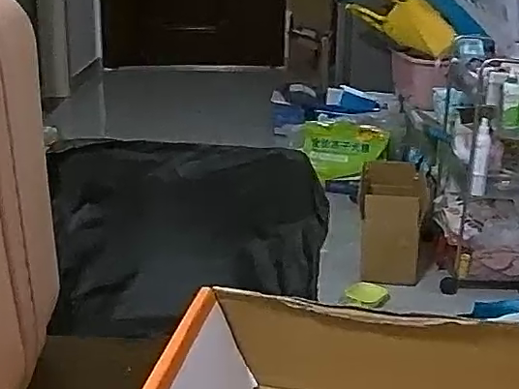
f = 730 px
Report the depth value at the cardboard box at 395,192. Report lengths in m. 2.0
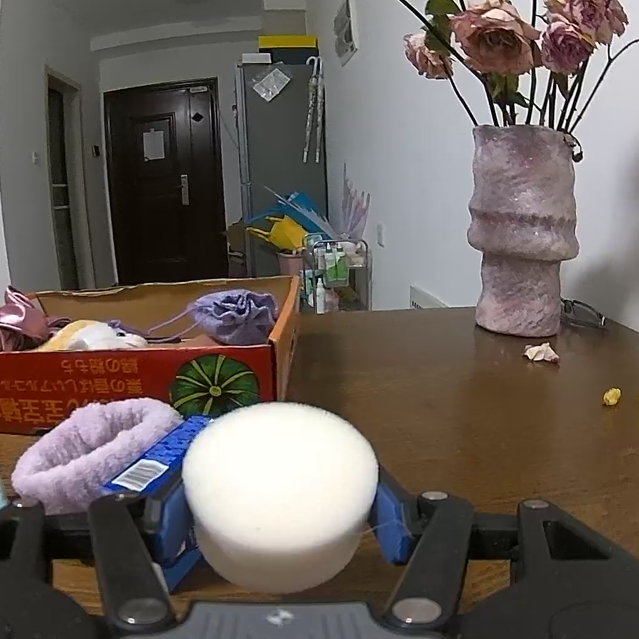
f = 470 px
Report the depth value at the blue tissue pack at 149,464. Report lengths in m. 0.2
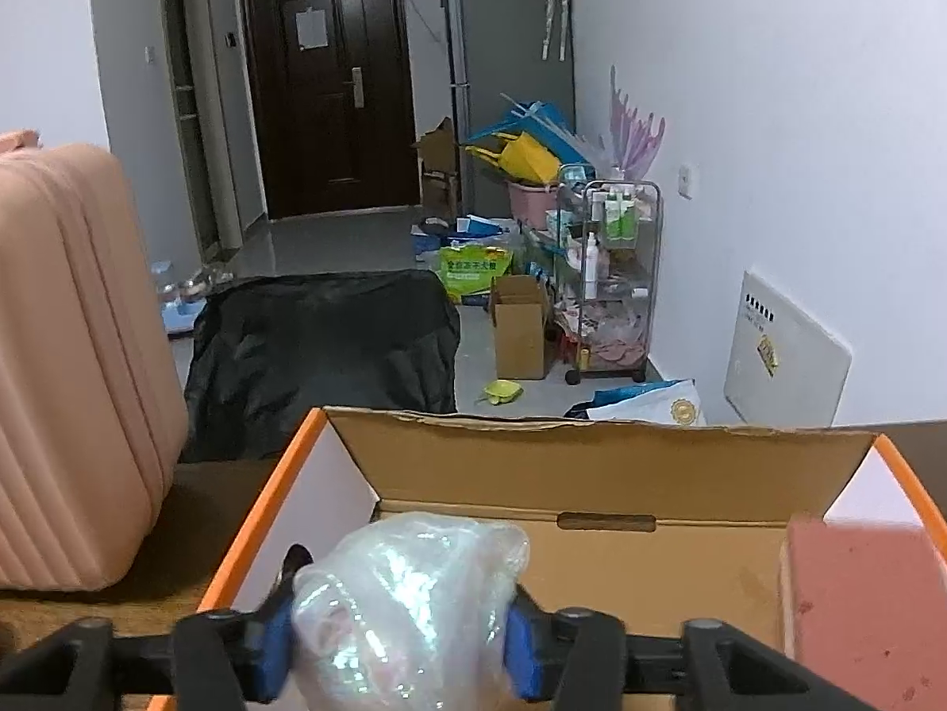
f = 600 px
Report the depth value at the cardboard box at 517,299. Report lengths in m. 1.9
